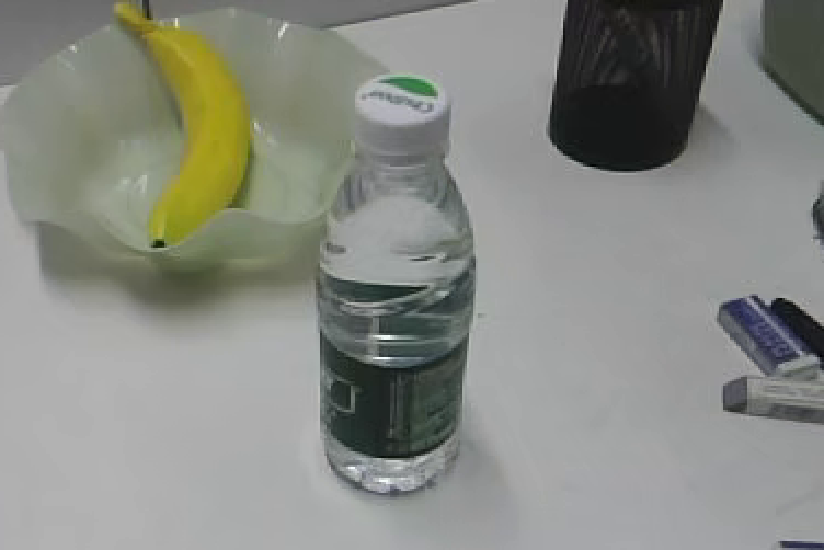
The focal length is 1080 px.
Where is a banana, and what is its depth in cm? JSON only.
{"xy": [204, 88], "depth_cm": 60.2}
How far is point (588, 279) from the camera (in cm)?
54.3
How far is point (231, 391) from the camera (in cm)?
49.9
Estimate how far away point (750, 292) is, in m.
0.531
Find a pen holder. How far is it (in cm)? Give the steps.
Location: (638, 33)
Endpoints: (564, 29), (704, 66)
Span in pixels = sqrt((704 - 564)**2 + (66 - 29)**2) = 145 px
True span ~ 7.5 cm
Depth = focal length * true span / span in pixels = 1080 * 7.5 / 145 = 55.9 cm
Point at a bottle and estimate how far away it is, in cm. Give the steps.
Location: (395, 292)
Endpoints: (319, 278), (472, 289)
Span in pixels = sqrt((472 - 319)**2 + (289 - 278)**2) = 153 px
True span ~ 5.5 cm
Depth = focal length * true span / span in pixels = 1080 * 5.5 / 153 = 38.8 cm
